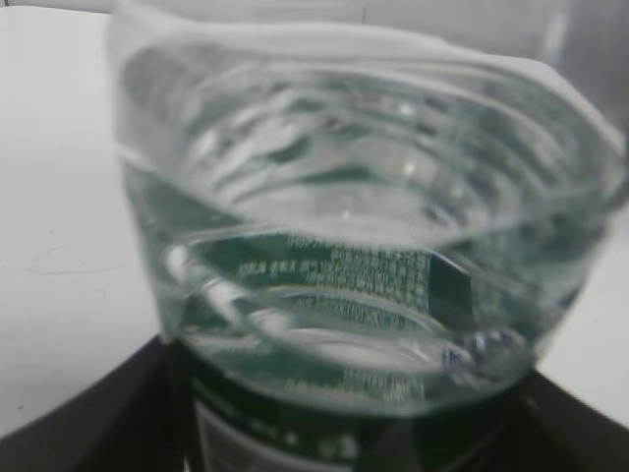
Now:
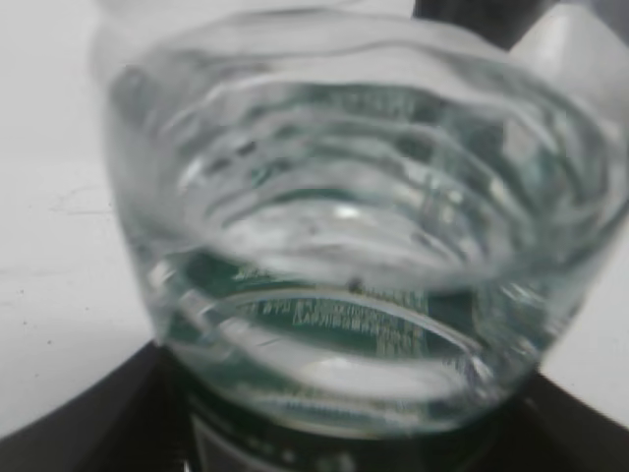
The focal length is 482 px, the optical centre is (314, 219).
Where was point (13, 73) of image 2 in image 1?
out of view
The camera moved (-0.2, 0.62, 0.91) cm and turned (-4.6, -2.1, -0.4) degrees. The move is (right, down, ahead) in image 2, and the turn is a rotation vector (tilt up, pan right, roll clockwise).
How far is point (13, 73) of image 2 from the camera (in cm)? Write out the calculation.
Match in image 1: out of view, so can't triangulate
Estimated depth ≈ 29.1 cm
